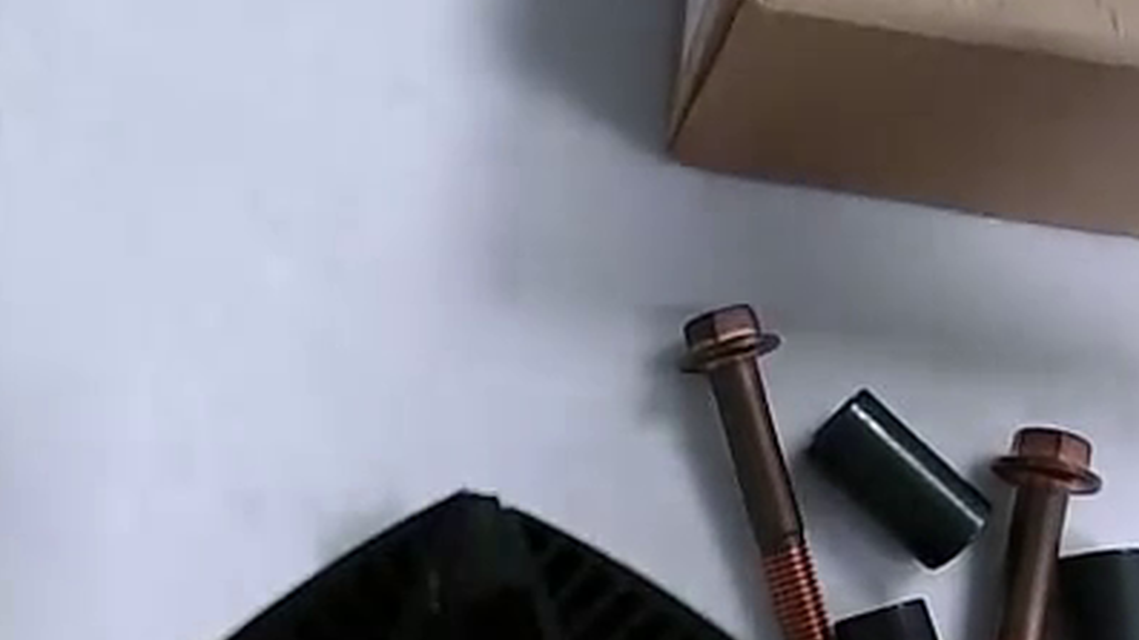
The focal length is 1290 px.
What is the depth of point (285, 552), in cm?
24.1
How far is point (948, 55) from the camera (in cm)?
22.2
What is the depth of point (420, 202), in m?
0.269
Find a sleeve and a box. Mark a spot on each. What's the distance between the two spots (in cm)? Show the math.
Sleeve: pixel (896, 474), depth ~ 24.8 cm
Box: pixel (1025, 119), depth ~ 23.9 cm
Offset in the image plane ~ 7.0 cm
Depth offset = 24.8 - 23.9 = 0.9 cm
Straight-line distance = sqrt(offset in the image plane**2 + depth offset**2) = sqrt(7.0**2 + 0.9**2) = 7.1 cm
